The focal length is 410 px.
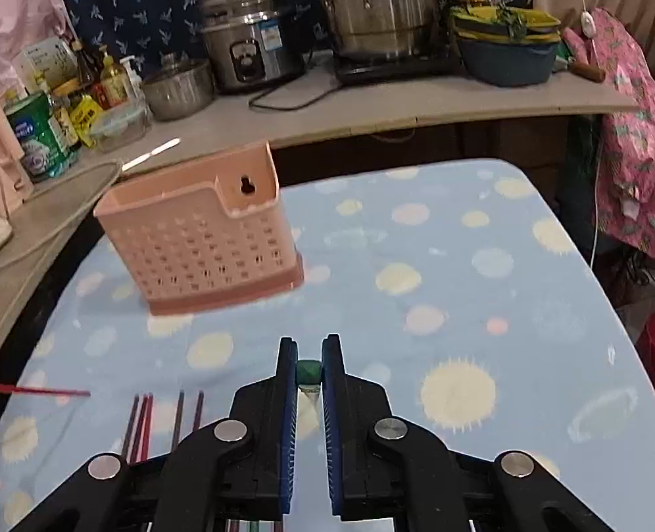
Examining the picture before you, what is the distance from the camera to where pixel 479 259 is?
0.41m

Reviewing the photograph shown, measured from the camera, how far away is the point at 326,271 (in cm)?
44.7

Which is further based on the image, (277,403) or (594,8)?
(594,8)

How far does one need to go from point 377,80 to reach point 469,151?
0.25m

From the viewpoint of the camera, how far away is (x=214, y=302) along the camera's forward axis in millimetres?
432

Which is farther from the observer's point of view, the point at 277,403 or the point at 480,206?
the point at 480,206

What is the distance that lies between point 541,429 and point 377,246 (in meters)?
0.27

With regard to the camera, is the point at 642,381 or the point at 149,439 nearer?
the point at 642,381

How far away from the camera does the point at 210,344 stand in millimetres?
394

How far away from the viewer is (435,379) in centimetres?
31.8

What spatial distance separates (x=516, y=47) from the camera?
2.062 feet

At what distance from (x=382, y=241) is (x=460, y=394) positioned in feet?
0.70

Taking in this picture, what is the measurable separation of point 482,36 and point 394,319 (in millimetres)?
609

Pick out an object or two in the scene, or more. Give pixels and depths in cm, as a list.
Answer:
- pink perforated basket [204, 240]: 38.1 cm
- green chopstick [309, 371]: 12.0 cm

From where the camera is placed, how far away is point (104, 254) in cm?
56.8

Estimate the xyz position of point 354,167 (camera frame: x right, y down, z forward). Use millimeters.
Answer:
(56, -199, 810)

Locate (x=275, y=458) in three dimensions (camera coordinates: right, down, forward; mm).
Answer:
(-10, 38, 74)

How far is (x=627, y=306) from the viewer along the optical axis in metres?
1.06
